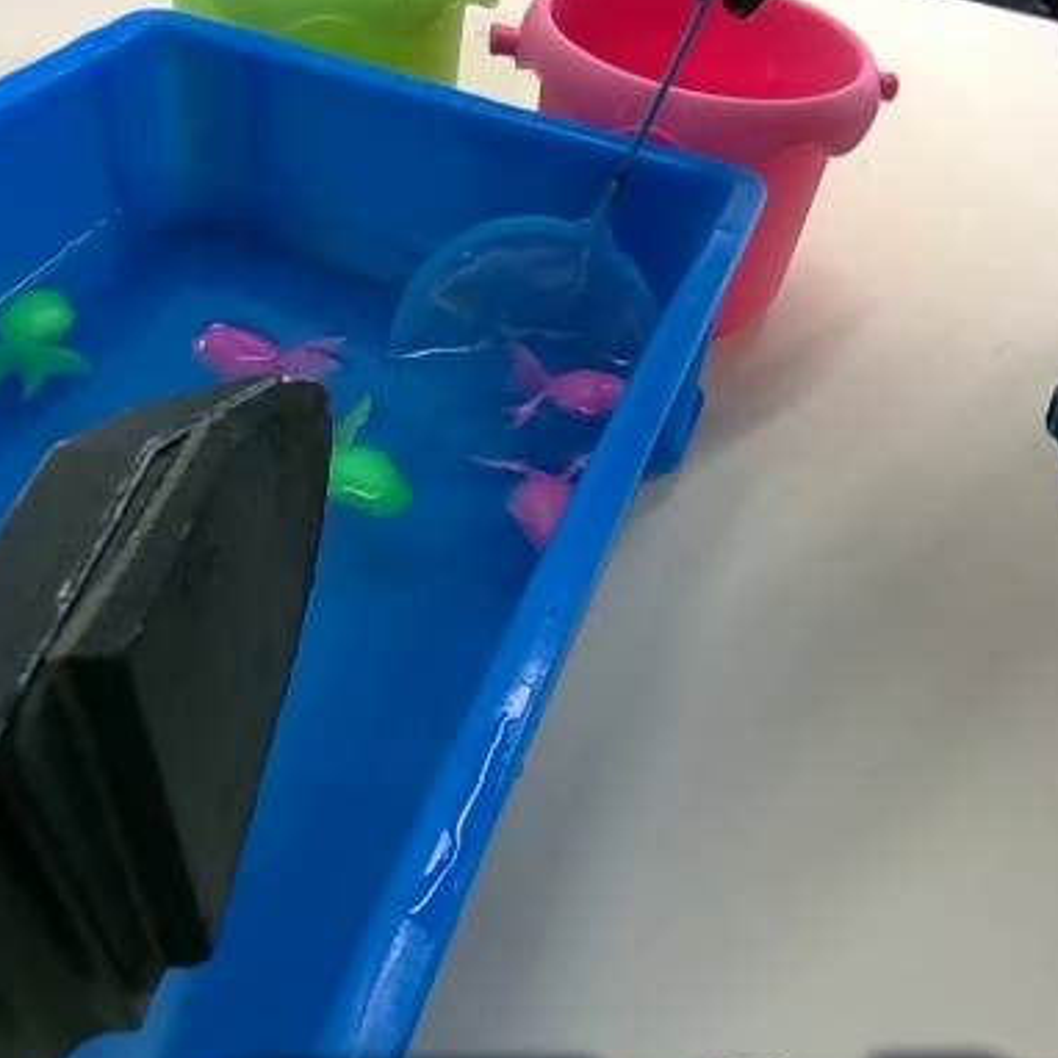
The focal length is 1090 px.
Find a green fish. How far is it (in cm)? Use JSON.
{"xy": [34, 322], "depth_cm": 27.5}
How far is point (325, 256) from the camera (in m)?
0.33
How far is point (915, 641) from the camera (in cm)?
27.3
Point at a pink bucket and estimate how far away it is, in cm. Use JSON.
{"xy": [815, 106], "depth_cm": 28.9}
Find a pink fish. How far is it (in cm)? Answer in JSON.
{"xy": [242, 355], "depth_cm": 28.9}
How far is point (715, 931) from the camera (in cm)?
20.7
